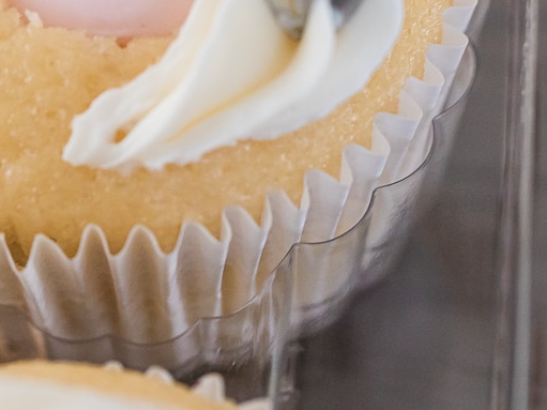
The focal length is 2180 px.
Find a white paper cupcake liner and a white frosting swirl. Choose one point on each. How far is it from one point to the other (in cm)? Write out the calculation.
White paper cupcake liner: at (141, 262), depth ≈ 22.6 cm
White frosting swirl: at (237, 73), depth ≈ 20.5 cm
Offset in the image plane ≈ 2.2 cm
Depth offset = 22.6 − 20.5 = 2.1 cm
Straight-line distance = √(offset in the image plane² + depth offset²) = √(2.2² + 2.1²) = 3.0 cm
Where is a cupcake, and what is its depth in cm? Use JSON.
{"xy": [26, 74], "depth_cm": 22.0}
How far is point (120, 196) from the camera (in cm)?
22.2
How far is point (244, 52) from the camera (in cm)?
20.4
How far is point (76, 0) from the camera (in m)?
0.221
